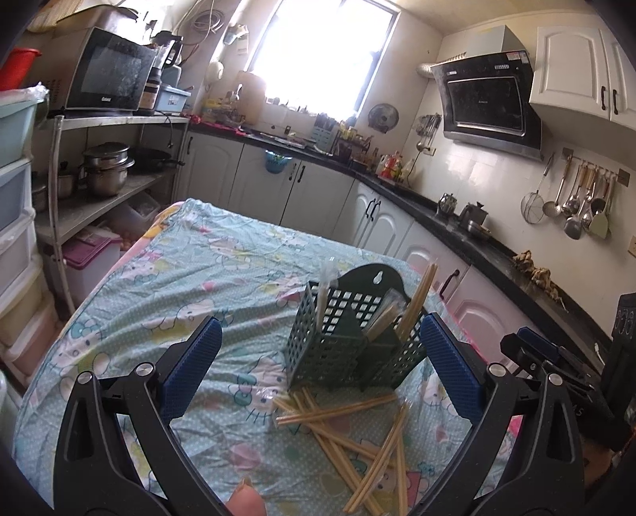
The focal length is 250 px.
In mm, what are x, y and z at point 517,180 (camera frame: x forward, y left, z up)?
(951, -1079, 390)

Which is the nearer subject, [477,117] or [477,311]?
[477,311]

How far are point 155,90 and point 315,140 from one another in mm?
1472

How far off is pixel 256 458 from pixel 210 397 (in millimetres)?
84

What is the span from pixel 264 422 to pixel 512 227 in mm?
1350

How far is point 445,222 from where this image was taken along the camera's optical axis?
97.4 cm

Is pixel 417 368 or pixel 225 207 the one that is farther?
pixel 225 207

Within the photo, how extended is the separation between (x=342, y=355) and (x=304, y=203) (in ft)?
5.092

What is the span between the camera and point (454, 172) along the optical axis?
1.474m

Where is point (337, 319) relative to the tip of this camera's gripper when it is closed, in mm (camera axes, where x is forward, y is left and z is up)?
(187, -26, -53)

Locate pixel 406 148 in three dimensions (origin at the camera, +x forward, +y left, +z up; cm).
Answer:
(208.3, -85.1, 99.6)

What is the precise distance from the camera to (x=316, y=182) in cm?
166.7

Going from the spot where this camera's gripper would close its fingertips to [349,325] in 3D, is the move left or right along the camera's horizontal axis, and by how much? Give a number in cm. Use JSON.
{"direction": "right", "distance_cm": 3.8}

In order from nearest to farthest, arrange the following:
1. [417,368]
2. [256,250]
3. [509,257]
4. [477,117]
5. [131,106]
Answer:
[417,368], [256,250], [131,106], [509,257], [477,117]

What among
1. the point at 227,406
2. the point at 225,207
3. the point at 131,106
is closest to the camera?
the point at 227,406

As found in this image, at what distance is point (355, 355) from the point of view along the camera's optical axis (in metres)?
0.254

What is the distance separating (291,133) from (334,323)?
185.1 cm

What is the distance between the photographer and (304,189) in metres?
1.676

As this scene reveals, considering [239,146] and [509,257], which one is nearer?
[509,257]

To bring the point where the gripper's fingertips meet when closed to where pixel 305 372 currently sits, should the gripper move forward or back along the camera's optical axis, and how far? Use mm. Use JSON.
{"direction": "forward", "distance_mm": 128}

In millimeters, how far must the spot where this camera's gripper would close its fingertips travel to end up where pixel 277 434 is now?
180

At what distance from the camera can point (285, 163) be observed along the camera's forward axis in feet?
4.893

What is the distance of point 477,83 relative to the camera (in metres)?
0.944

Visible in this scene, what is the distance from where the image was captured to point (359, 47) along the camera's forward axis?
171.7 cm

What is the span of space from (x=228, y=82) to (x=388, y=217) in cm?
173.7

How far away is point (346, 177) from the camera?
168.7 cm

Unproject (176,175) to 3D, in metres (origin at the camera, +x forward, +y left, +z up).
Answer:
(1.418, 0.966, 0.529)
